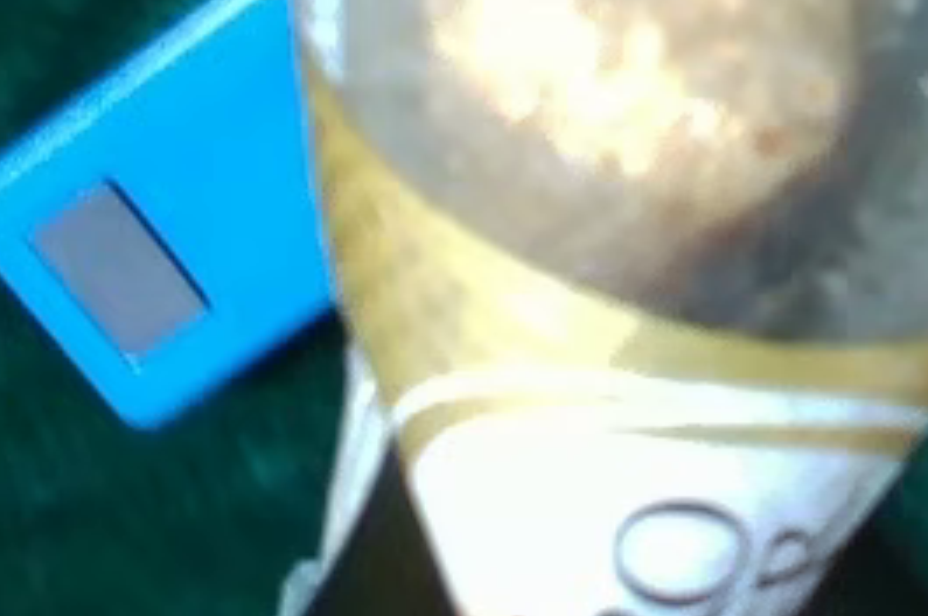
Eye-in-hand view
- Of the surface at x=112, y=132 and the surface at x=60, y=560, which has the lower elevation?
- the surface at x=60, y=560
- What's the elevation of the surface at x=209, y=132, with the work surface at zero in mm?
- 30 millimetres
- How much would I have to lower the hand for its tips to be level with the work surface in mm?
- 243 millimetres
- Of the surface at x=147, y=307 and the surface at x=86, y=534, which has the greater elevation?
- the surface at x=147, y=307
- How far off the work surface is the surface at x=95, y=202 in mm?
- 31 millimetres
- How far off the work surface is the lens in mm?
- 352 millimetres
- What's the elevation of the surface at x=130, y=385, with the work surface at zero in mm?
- 28 millimetres
